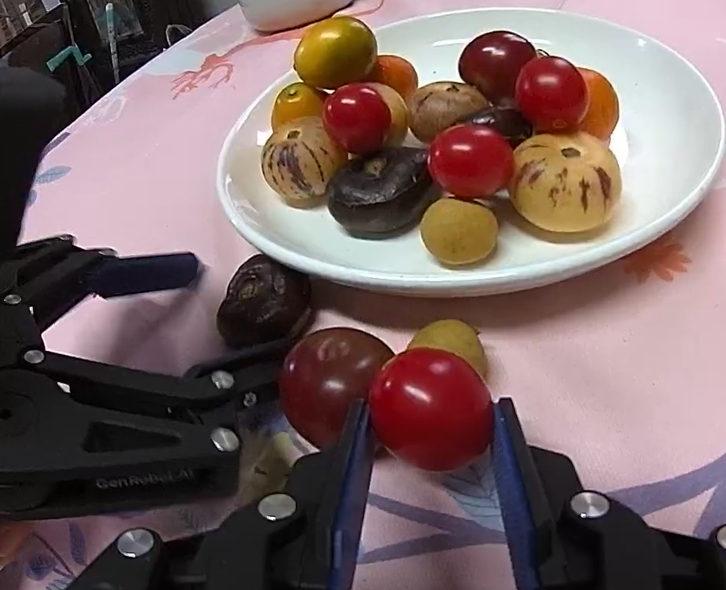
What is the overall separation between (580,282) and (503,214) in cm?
4.5

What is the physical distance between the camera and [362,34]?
0.22 metres

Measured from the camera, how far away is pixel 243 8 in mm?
473

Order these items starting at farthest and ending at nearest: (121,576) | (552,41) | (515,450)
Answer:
(552,41)
(515,450)
(121,576)

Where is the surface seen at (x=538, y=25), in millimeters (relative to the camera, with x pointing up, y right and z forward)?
(181, 112, 275)

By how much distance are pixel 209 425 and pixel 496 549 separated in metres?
0.09

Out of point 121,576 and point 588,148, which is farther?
point 588,148

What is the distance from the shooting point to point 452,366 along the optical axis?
112 millimetres

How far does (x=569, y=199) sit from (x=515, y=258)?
32 millimetres

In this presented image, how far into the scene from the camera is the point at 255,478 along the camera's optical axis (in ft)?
0.53

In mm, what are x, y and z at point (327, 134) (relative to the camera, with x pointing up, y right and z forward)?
(72, -17, 212)

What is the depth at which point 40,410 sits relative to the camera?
10.1cm

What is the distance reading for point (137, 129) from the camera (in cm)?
39.5

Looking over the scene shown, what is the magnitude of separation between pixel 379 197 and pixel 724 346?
14.5 centimetres

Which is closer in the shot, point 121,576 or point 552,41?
point 121,576

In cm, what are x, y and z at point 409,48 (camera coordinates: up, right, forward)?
(17.1, 2.8, 30.7)

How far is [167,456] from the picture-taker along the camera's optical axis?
0.11 m

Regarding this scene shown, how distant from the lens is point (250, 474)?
16.3cm

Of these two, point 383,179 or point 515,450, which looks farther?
point 383,179

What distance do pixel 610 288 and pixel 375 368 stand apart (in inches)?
3.76

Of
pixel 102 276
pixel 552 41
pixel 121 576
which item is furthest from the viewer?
pixel 552 41

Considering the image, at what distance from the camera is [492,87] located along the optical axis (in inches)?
8.44

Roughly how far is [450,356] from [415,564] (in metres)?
0.07
